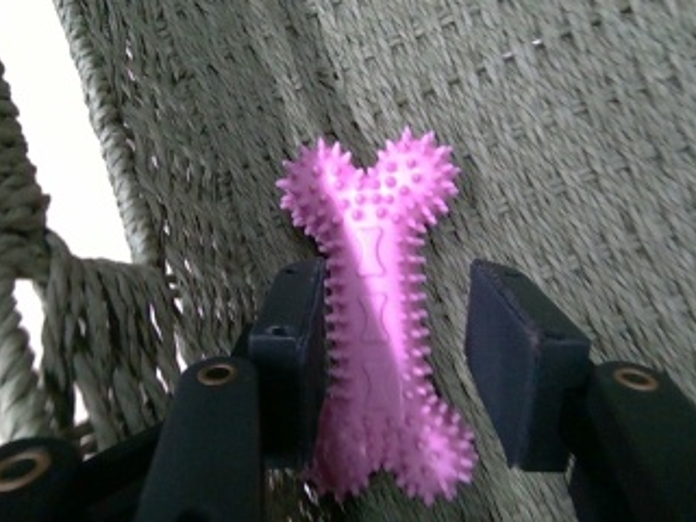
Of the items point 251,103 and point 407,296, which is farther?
point 251,103

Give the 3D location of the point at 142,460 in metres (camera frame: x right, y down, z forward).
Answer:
(-0.028, 0.027, 0.063)

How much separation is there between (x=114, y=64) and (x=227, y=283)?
0.072 m

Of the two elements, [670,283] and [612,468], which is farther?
[670,283]

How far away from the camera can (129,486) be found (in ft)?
0.200

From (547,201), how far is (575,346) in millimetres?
110

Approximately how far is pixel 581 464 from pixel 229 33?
185 millimetres

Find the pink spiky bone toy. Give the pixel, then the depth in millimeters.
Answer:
(379,327), 139 millimeters

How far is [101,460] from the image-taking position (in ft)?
0.197

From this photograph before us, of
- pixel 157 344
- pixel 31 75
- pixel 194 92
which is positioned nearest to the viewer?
pixel 157 344

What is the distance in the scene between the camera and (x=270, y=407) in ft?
0.240

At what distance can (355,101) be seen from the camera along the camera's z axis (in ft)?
0.583

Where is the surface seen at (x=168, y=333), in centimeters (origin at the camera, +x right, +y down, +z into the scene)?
(-3.5, 1.4, 9.1)

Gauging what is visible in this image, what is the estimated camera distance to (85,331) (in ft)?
0.275

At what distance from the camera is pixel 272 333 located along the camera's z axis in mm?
72

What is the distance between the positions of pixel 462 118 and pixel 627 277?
0.080 m

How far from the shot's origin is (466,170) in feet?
0.563

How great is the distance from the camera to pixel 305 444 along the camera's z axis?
0.075m
